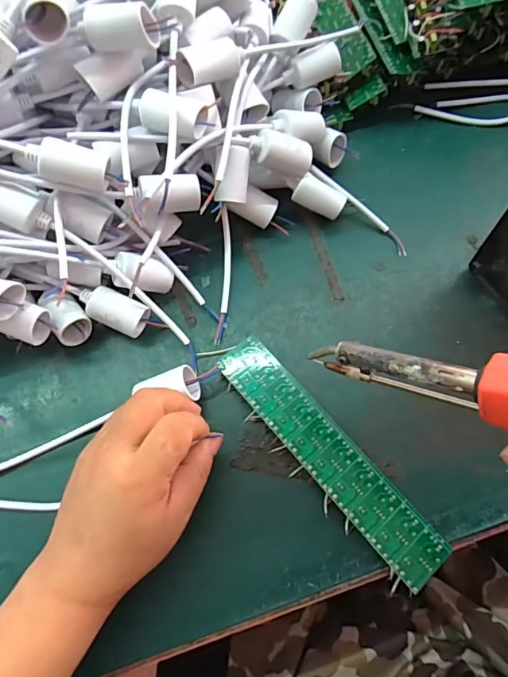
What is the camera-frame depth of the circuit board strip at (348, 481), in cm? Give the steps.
Edge pixels: (228, 350), (434, 574)
Physical size across the line of sight: about 22.1 cm
Apparent size = sqrt((434 - 228)^2 + (574 - 350)^2) = 304 px
Focal length: about 460 px
Depth = focal length * physical size / apparent size = 460 * 22.1 / 304 = 33.4 cm
